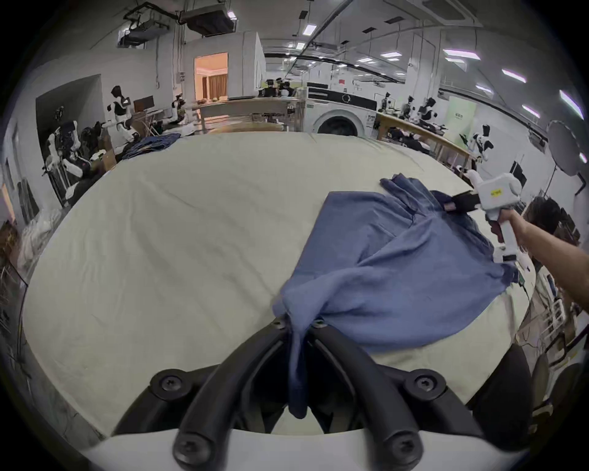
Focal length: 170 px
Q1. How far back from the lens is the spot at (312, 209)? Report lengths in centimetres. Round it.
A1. 32

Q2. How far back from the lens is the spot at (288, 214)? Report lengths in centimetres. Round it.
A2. 31

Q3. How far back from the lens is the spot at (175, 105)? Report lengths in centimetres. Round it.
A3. 208

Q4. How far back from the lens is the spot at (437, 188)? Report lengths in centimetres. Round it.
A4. 50

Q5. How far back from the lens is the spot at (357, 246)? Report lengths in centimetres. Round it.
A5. 22

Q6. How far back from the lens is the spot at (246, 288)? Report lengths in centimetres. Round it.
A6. 20

